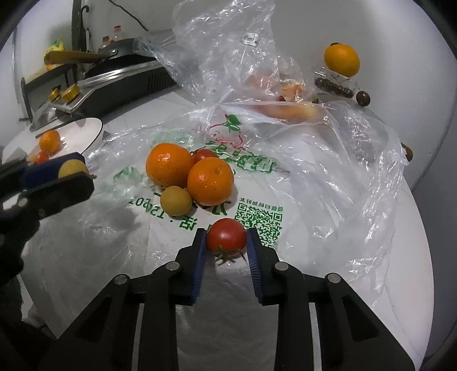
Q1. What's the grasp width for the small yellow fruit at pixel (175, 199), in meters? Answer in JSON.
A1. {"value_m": 0.025}

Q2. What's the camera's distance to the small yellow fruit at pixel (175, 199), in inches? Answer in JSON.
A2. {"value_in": 5.2}

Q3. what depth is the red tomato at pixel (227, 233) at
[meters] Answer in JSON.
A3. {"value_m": 0.111}

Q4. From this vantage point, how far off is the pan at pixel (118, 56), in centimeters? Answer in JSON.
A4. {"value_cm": 31.8}

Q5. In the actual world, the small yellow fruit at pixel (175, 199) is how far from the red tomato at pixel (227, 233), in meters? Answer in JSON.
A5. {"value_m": 0.050}

